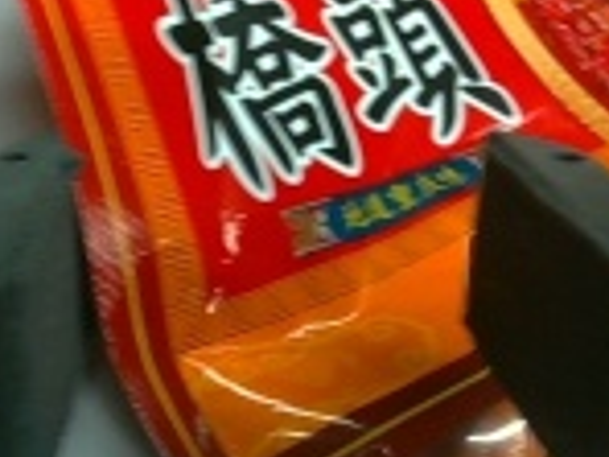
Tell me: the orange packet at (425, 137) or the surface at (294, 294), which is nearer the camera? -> the surface at (294, 294)
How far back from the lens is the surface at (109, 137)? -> approx. 9.8 centimetres
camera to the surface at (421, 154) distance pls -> approx. 12.3 centimetres
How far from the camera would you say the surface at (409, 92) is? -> approx. 12.8 centimetres
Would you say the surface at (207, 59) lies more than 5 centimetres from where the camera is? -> yes
